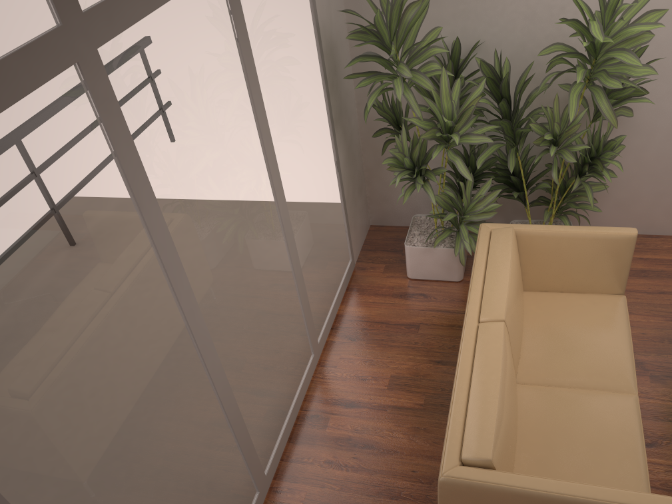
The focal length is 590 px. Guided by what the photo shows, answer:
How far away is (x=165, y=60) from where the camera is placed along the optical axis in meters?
2.13

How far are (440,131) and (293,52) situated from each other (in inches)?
38.2

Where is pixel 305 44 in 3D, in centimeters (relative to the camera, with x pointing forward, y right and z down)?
(344, -17, -116)

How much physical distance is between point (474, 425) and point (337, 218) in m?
2.12

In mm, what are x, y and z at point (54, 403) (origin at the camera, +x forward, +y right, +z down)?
(1640, -803, 432)

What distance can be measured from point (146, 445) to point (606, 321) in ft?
8.31

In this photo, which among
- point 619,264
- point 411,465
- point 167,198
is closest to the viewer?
point 167,198

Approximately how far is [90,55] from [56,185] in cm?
40

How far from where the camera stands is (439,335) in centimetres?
396

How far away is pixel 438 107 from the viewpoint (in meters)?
3.46

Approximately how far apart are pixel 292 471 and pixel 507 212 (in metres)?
2.68

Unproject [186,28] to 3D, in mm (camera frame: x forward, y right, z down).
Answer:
(2260, -551, -822)

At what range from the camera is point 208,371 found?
2.47 meters

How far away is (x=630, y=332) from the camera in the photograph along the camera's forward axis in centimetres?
322

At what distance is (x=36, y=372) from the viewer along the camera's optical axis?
1575 millimetres

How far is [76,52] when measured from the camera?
1.70 meters

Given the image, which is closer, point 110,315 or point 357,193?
point 110,315

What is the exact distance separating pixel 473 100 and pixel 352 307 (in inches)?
66.1

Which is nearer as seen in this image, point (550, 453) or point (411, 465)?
point (550, 453)

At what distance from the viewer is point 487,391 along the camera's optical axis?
2498 millimetres

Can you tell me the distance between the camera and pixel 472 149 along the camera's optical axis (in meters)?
3.96

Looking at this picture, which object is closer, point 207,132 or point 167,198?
point 167,198

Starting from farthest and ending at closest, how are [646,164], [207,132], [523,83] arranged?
[646,164] > [523,83] > [207,132]
